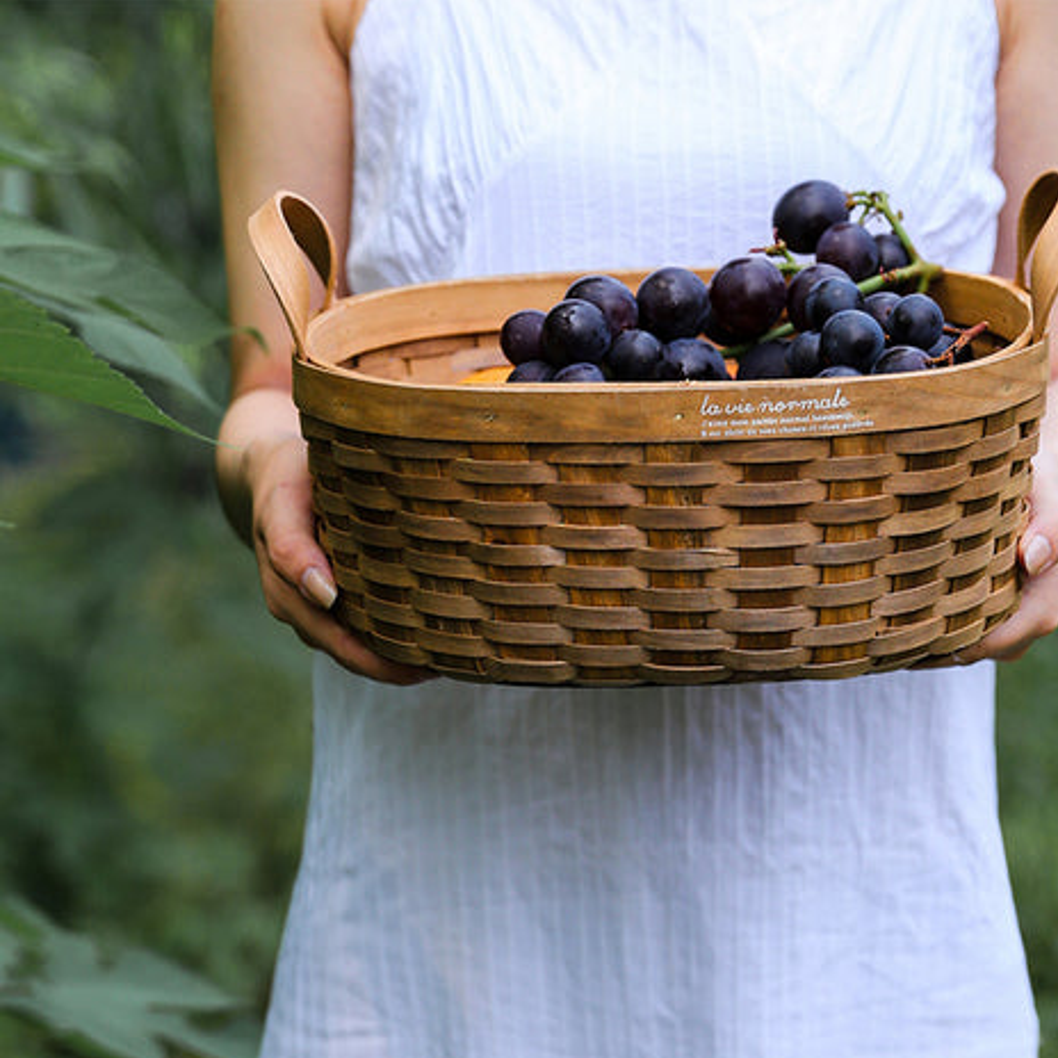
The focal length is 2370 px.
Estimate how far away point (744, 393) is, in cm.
85.8
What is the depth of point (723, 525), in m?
0.88
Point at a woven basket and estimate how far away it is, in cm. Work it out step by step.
Position in the image: (662, 486)
Edge pixels: (313, 473), (1024, 493)
Apparent span = sqrt((1024 - 313)**2 + (493 - 473)**2) = 711 px
Actual span ~ 27.0 cm
Depth = focal length * actual span / apparent span = 2370 * 27.0 / 711 = 90.0 cm
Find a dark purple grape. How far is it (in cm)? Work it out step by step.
Position in the image: (746, 295)
Edge pixels: (739, 338), (753, 256)
Apparent span = sqrt((753 - 739)**2 + (338 - 256)**2) = 83 px
Actual span ~ 3.4 cm
Depth = focal length * actual span / apparent span = 2370 * 3.4 / 83 = 97.1 cm
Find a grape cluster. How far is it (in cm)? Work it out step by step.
Position in the image: (755, 308)
Edge pixels: (505, 345), (938, 272)
Apparent span = sqrt((938 - 505)**2 + (345 - 272)**2) = 439 px
Actual span ~ 18.1 cm
Depth = focal length * actual span / apparent span = 2370 * 18.1 / 439 = 97.7 cm
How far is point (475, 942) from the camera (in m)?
1.19
